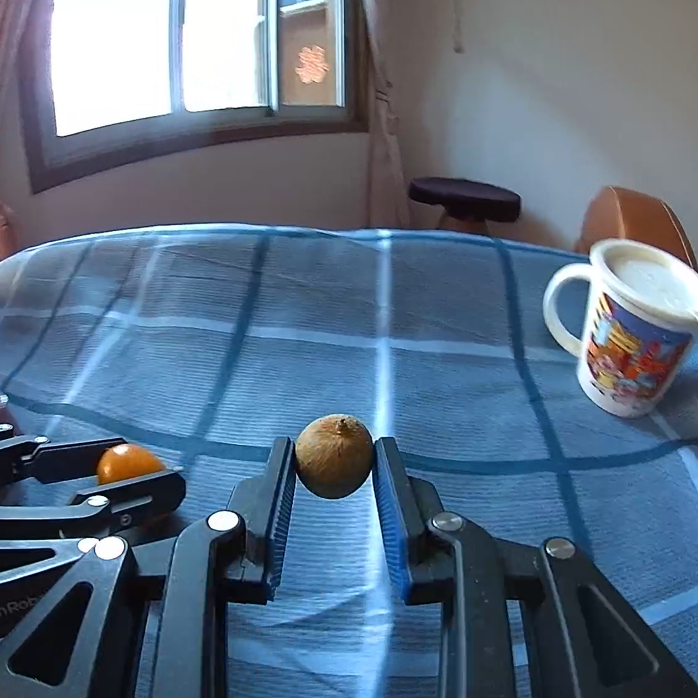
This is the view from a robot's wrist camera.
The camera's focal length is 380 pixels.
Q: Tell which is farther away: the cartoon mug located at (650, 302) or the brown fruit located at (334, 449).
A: The cartoon mug
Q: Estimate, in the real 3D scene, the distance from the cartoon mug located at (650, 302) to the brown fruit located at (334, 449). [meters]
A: 0.189 m
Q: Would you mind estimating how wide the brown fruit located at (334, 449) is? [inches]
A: 0.9 in
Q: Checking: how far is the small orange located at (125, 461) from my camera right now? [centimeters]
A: 14.8 cm
